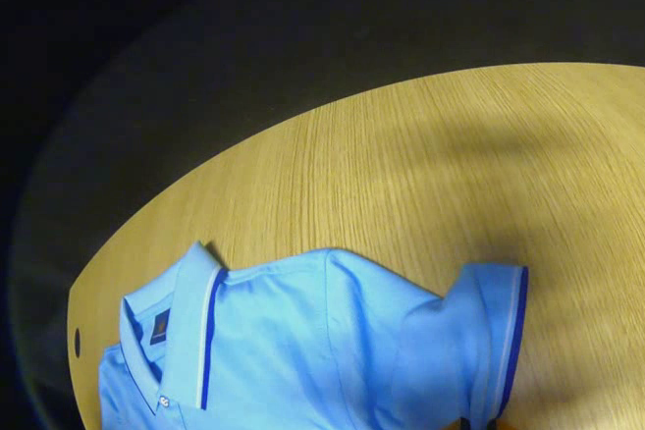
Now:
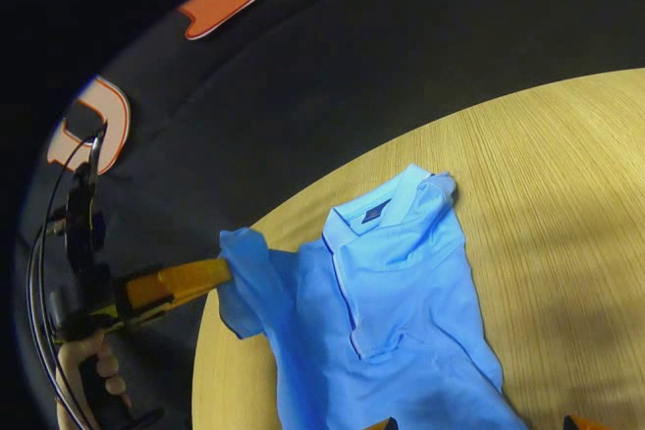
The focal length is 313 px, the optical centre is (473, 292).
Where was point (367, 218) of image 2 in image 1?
[156, 320]
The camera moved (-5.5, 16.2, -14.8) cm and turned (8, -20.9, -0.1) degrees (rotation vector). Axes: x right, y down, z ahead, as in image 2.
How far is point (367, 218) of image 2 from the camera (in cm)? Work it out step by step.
Match in image 1: (156, 320)
Lens distortion: too large to triangulate
Estimated depth ≈ 38.1 cm
